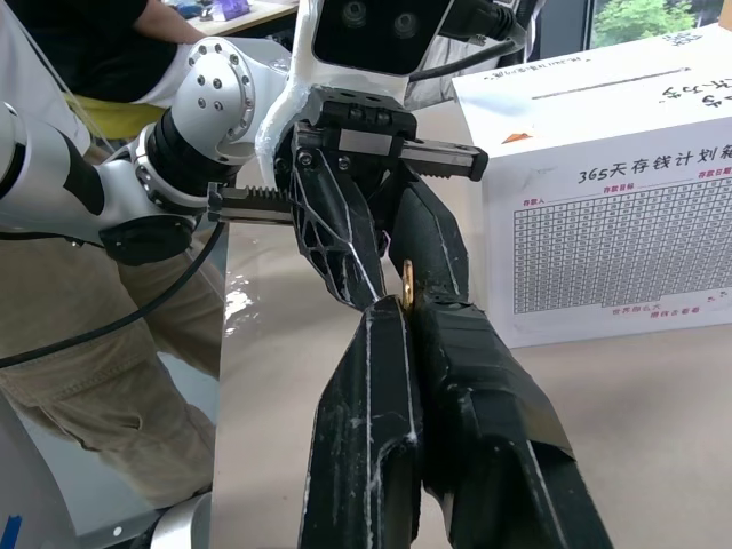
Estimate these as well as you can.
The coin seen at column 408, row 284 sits 0.099 m from the camera.
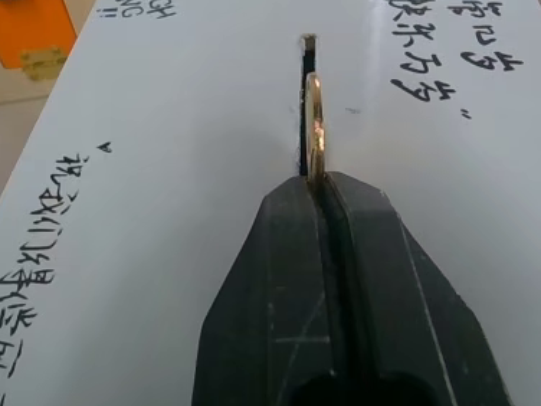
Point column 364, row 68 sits 0.134 m from the camera.
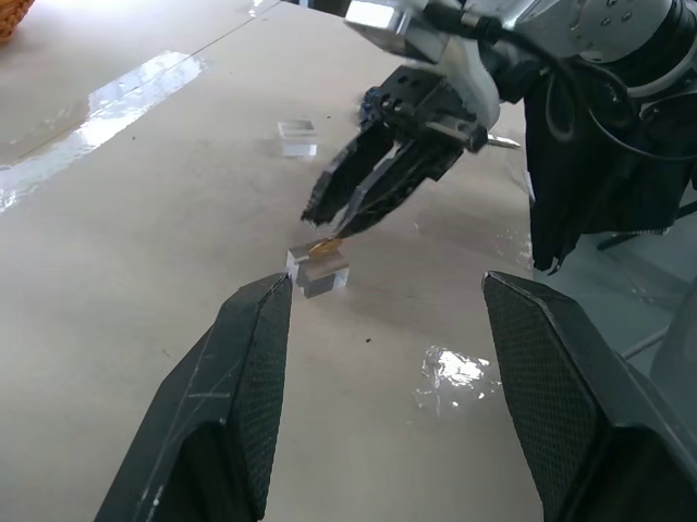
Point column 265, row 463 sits 0.070 m from the camera.
